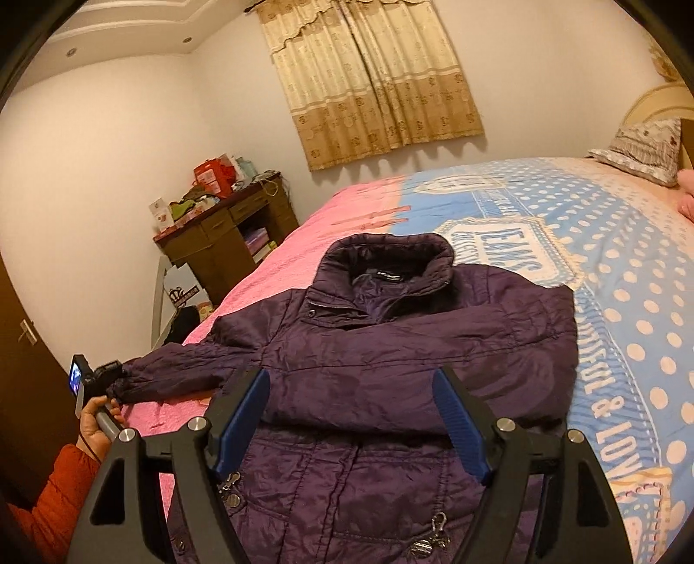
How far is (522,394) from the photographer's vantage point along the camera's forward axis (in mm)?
186

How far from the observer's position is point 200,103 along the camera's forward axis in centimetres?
177.7

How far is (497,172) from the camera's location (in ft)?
2.838

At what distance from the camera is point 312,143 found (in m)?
1.923

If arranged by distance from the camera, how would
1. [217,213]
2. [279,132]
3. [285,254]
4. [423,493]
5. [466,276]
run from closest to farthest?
[423,493]
[466,276]
[285,254]
[217,213]
[279,132]

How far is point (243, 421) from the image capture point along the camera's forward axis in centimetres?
7.4

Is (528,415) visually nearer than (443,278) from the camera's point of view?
Yes

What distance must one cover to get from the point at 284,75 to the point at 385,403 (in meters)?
2.443

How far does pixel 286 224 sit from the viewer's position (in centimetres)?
224.9

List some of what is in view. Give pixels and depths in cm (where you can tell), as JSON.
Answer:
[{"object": "cuff", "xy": [130, 384], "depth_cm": 37.2}, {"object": "dark purple quilted jacket", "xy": [391, 356], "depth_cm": 27.2}, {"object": "pillow", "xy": [638, 150]}, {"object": "wooden desk", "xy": [226, 243], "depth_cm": 163.3}, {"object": "orange sleeve", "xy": [57, 490]}]

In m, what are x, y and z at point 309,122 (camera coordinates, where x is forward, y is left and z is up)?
(1.812, 0.322, 1.447)

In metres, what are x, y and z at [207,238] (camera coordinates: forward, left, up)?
(1.493, 0.905, 0.384)

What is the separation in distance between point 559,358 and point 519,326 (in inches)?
2.57

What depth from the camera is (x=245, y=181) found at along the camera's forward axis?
6.636 ft

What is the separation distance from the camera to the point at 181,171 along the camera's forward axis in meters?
1.725

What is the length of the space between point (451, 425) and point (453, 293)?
28.1cm

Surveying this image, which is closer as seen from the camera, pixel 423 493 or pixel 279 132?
pixel 423 493

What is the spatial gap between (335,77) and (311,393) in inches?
87.19
